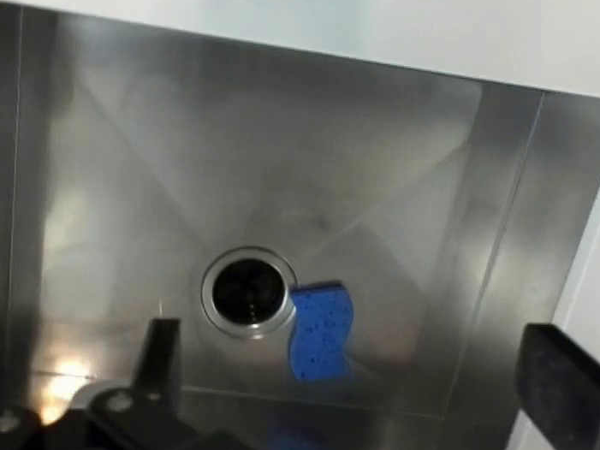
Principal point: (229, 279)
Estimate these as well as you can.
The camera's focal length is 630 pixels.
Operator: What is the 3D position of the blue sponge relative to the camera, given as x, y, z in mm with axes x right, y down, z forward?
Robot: (110, 65, 760)
